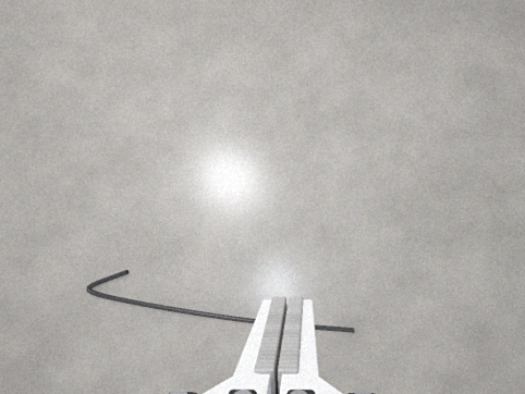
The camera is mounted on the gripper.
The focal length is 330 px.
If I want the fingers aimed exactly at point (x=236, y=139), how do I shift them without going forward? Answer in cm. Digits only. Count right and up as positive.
[-8.5, 6.0]
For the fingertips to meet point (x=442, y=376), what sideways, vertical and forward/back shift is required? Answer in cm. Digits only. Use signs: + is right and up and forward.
[16.0, -19.9, 19.8]
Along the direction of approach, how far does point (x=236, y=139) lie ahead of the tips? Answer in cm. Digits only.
30.7
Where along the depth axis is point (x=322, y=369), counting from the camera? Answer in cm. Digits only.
37.3
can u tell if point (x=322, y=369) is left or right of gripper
right
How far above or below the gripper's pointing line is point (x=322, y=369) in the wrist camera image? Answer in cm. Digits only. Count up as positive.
-18.9
